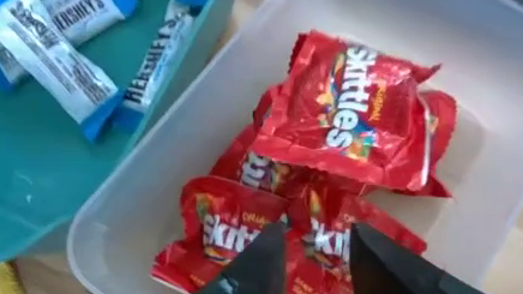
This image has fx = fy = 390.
With y measured upward from the image's bottom edge, which of the red packet at (343,127) or the blue-white candy packet at (167,43) comes first when sorting by y ascending?

the red packet

Would the blue-white candy packet at (167,43) survive a crop that discards the right half of the image?

yes

Shove the blue-white candy packet at (167,43) toward the red packet at (343,127): does it go right or left in this picture?

right

